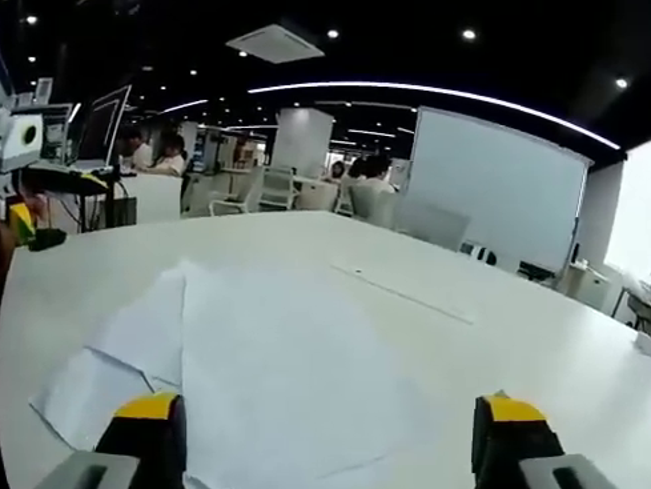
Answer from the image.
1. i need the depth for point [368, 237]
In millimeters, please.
882
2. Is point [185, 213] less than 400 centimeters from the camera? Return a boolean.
True
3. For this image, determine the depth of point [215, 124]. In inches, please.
193
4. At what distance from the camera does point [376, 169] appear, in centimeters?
241
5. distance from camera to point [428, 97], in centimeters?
432
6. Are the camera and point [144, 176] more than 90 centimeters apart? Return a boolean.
True
